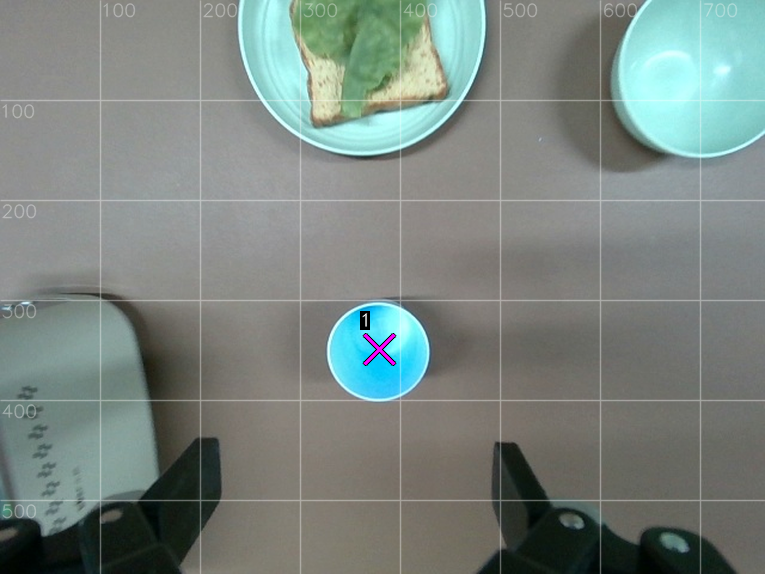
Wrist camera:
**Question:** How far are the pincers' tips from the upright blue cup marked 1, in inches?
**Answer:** 10.5 in

